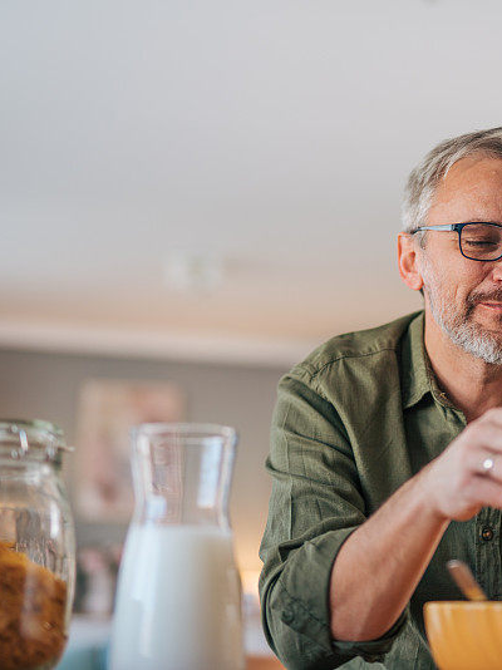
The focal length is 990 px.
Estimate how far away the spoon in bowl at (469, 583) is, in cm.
79.1
